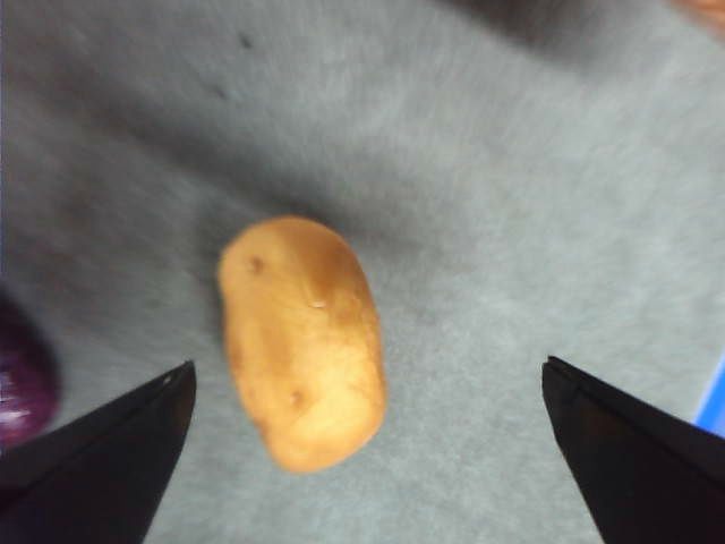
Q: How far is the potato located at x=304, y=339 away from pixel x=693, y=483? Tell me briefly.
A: The straight-line distance between the potato located at x=304, y=339 and pixel x=693, y=483 is 11.9 centimeters.
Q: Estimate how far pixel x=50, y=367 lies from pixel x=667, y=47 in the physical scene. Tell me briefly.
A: Pixel x=50, y=367 lies at a distance from pixel x=667, y=47 of about 29.9 centimeters.
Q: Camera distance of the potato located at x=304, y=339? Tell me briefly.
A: In camera coordinates, the potato located at x=304, y=339 has a depth of 17.4 centimeters.
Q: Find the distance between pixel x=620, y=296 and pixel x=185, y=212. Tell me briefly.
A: Measured point to point, pixel x=620, y=296 and pixel x=185, y=212 are 19.3 centimeters apart.
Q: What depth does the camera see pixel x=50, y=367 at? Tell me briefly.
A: From where the picture was taken, pixel x=50, y=367 is about 21.7 centimeters away.
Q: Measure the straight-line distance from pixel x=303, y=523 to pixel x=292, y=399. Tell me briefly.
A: The straight-line distance between pixel x=303, y=523 and pixel x=292, y=399 is 8.5 centimeters.
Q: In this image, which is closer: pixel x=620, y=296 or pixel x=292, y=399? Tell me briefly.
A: Of pixel x=620, y=296 and pixel x=292, y=399, nearest the camera position is pixel x=292, y=399.
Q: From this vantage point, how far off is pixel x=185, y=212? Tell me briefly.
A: The depth of pixel x=185, y=212 is 22.1 centimeters.
